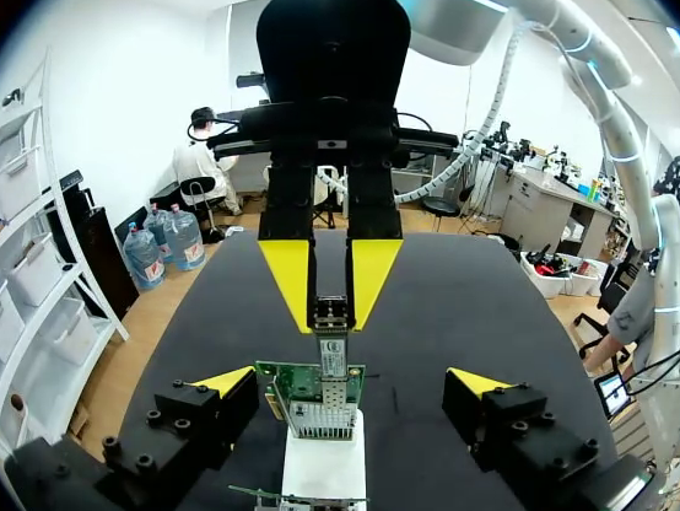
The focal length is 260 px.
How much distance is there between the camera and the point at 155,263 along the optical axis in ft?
5.007

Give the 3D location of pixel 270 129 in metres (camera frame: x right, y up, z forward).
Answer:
(-0.037, 0.067, 0.121)

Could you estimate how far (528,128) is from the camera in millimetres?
2168

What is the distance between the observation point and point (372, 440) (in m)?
0.218

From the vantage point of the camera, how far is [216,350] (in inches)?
12.26

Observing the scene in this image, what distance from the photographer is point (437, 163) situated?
2.378 meters

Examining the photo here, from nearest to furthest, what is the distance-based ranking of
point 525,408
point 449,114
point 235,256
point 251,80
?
point 525,408, point 251,80, point 235,256, point 449,114

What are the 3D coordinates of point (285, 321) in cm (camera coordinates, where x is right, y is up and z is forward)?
(-8.1, -9.5, 36.4)

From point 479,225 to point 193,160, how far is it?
2734mm

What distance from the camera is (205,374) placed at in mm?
278

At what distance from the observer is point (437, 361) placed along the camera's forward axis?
0.301m

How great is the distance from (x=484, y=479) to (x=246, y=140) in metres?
0.358

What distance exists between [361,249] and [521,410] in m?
0.088

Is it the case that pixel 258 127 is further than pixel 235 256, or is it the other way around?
pixel 235 256

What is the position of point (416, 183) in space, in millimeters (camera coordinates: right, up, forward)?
(808, 777, 2601)

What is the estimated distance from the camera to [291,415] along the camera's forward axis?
0.172 m

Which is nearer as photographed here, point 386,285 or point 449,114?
point 386,285

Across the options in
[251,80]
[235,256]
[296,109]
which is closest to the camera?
[296,109]

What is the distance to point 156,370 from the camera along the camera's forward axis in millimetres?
269

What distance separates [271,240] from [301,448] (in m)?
0.221

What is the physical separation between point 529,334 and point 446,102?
2839mm

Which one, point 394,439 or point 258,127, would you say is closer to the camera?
point 258,127

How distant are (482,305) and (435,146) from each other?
35.0cm
